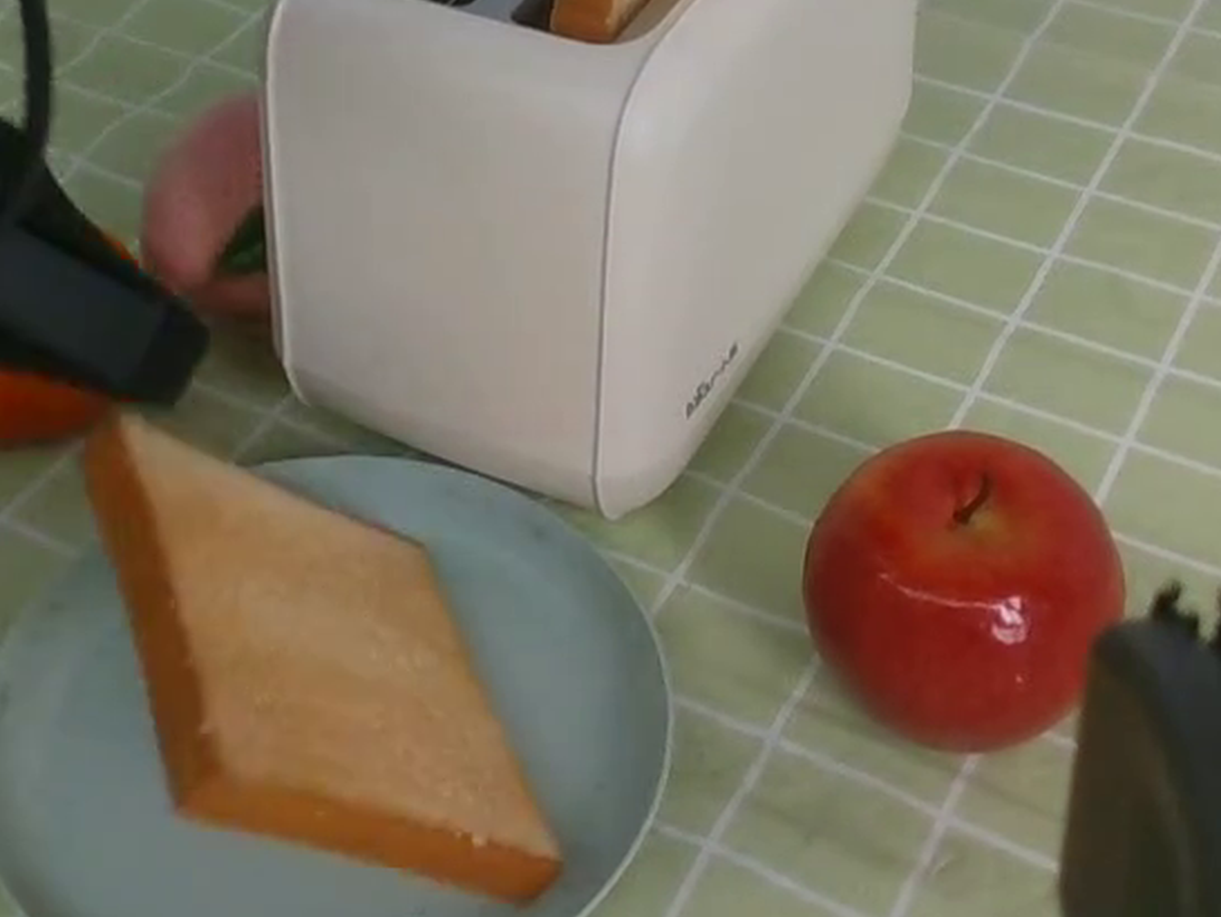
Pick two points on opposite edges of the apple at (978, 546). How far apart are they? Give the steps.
Real size: about 8.1 cm
Edge pixels: (888, 728), (1028, 448)
Size in pixels = sqrt((1028 - 888)^2 + (728 - 448)^2) = 313 px
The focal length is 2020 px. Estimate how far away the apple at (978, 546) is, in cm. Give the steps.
Depth = focal length * real size / size in pixels = 2020 * 8.1 / 313 = 52.3 cm
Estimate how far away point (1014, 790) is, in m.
0.534
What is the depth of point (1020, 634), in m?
0.501
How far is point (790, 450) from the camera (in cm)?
63.8
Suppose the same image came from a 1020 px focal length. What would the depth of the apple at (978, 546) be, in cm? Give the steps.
Depth = focal length * real size / size in pixels = 1020 * 8.1 / 313 = 26.4 cm
